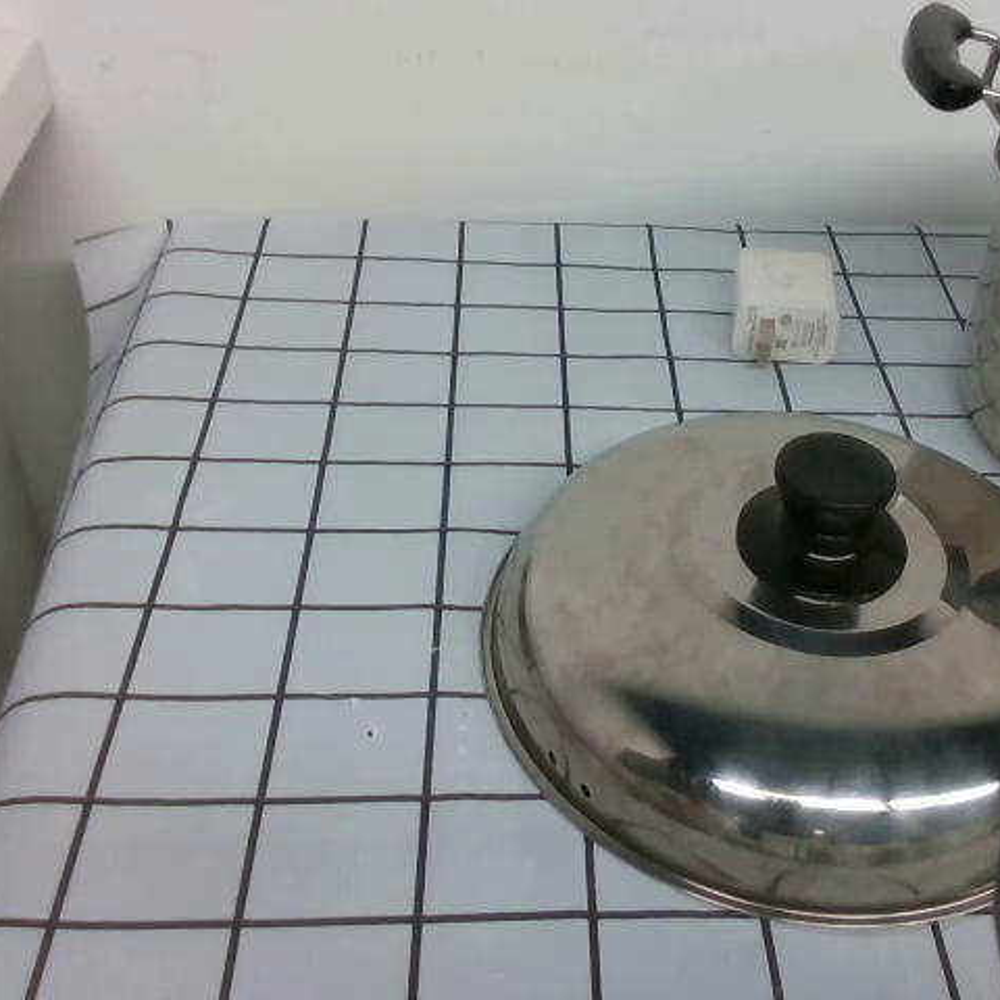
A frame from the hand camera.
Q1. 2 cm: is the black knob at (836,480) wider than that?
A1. yes

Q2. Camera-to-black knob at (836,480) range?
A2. 37.4 cm

